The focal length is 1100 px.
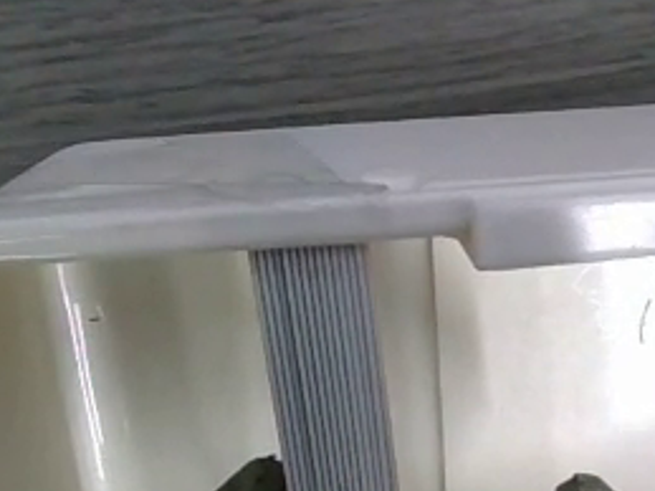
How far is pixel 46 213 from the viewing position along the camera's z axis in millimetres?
113

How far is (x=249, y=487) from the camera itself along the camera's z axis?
5.16 inches

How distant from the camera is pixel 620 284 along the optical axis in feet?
0.58

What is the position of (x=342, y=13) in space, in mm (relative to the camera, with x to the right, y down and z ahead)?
(3, -34, 171)

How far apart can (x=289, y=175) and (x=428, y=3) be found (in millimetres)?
55

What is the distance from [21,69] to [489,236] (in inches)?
3.60

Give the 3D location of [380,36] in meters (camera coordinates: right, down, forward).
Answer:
(0.009, -0.031, 0.171)

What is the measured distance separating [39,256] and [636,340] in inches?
4.16

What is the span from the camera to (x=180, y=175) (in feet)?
0.43

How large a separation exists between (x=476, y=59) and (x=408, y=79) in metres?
0.01

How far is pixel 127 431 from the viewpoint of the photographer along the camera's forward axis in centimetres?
18.5

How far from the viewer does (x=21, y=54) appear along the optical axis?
0.564ft

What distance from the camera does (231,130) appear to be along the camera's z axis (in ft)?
0.57

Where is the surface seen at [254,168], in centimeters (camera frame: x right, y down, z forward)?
(-0.8, -0.9, 13.5)

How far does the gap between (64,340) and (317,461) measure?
70 millimetres

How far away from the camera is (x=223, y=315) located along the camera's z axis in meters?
0.18

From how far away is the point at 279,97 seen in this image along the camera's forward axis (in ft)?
0.57

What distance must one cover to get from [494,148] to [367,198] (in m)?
0.03

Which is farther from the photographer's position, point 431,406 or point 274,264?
point 431,406
